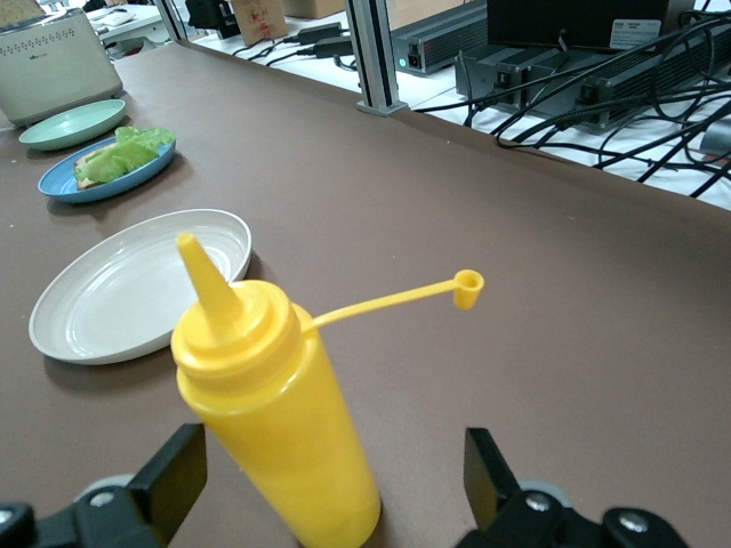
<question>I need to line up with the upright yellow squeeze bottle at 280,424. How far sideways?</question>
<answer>Roughly 16 mm to the left.</answer>
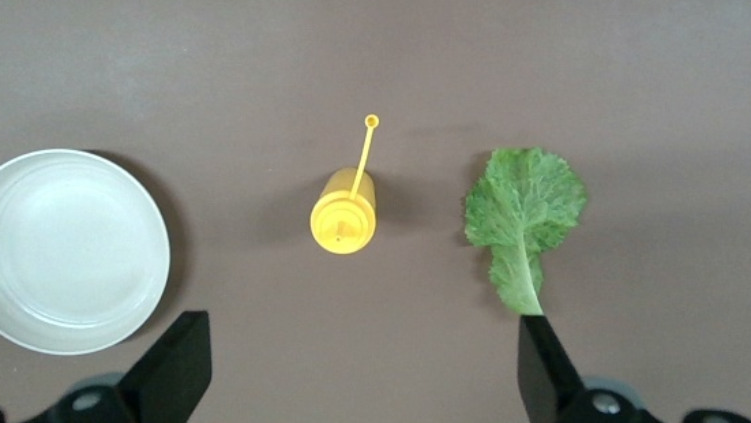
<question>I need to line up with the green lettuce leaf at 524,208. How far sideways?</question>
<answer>Roughly 130 mm to the right.</answer>
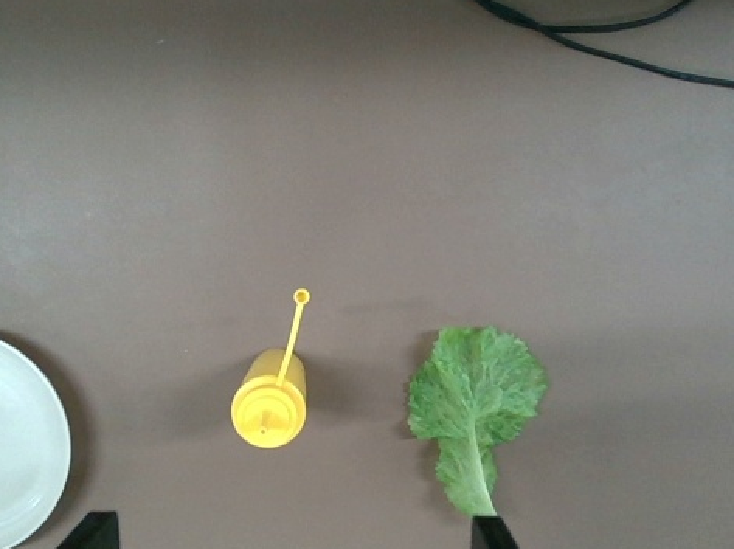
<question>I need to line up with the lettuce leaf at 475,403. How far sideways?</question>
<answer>Roughly 129 mm to the right.</answer>
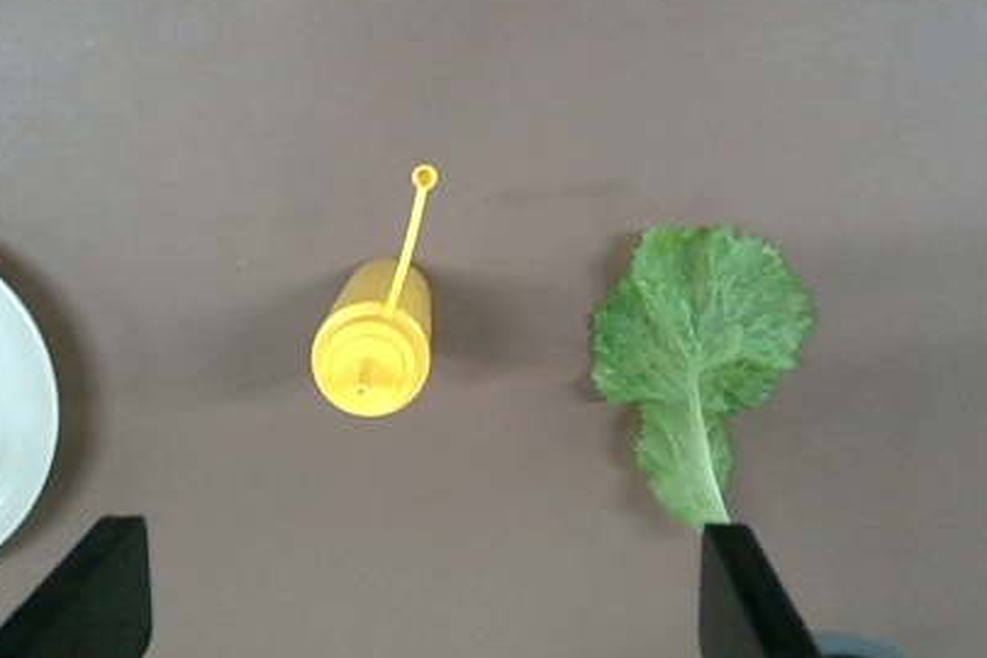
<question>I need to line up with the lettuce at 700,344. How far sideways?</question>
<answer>Roughly 124 mm to the right.</answer>
